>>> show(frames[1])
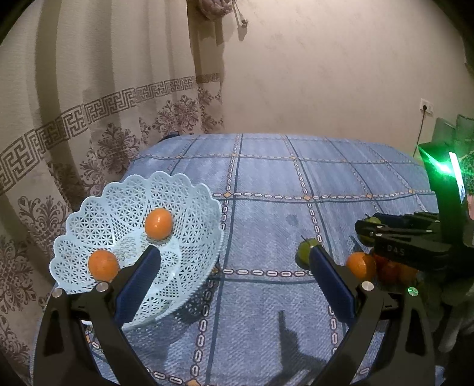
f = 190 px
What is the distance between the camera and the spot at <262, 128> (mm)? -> 1101 millimeters.
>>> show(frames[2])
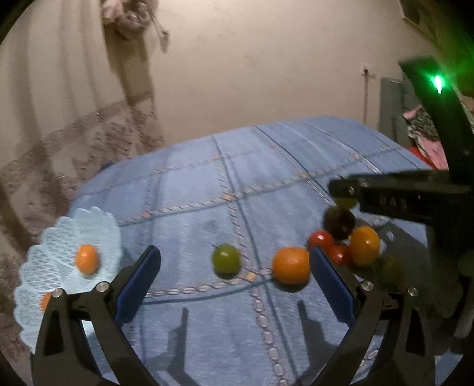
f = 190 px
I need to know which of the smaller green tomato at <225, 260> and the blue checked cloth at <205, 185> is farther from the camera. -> The blue checked cloth.
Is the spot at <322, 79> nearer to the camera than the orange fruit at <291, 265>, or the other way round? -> The orange fruit at <291, 265>.
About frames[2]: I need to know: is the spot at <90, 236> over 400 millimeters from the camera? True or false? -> False.
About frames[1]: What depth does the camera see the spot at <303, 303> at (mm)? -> 156 millimeters.
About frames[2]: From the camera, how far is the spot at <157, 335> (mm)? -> 122 millimeters.
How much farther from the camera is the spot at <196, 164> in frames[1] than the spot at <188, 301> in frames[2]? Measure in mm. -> 213 millimeters.
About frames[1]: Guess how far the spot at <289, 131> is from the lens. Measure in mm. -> 1082 millimeters.
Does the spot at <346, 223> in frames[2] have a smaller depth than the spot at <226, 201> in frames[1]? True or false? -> True.
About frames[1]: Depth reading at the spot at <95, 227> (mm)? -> 204 millimeters.
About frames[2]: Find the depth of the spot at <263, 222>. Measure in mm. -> 225 millimeters.
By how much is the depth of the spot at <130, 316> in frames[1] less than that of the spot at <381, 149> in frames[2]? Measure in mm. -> 247 millimeters.
